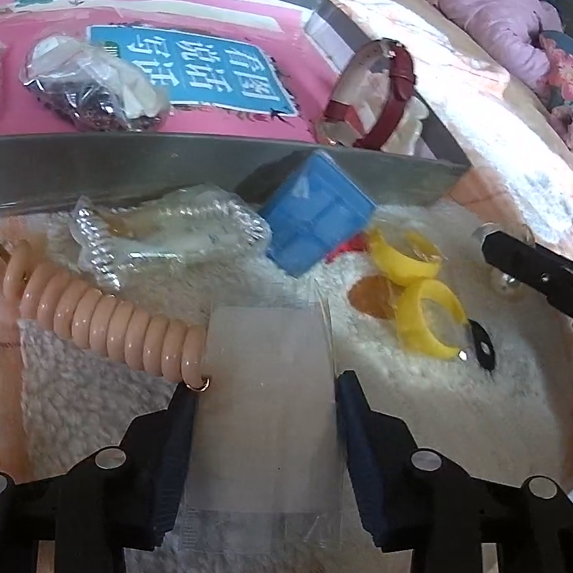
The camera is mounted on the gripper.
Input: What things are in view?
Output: Translucent packet, coiled band, blue cube, yellow rings, wrapped items, red-strapped watch, grey tray, cloth
Input: how long is the blue box @ x=316, y=221
[metres]
Output: 0.044 metres.
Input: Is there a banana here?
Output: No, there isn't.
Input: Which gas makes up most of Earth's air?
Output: Nitrogen
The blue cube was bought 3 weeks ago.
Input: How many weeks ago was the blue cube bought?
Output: The blue cube was bought 3 weeks ago.
Input: camera to the blue box @ x=316, y=221 distance pls
[metres]
Output: 0.144 metres.
Input: Is the blue box @ x=316, y=221's width under 0.074 metres? (yes/no)
Output: Yes.
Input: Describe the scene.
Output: Black gripper fingers are on either side of a pale, translucent packet above a fuzzy, light-coloured cloth. Around it are small items such as a coiled beige band, a blue cube and yellow rings. Behind them is a grey-edged tray with a pink sheet, a plastic-wrapped item and a red-strapped watch.
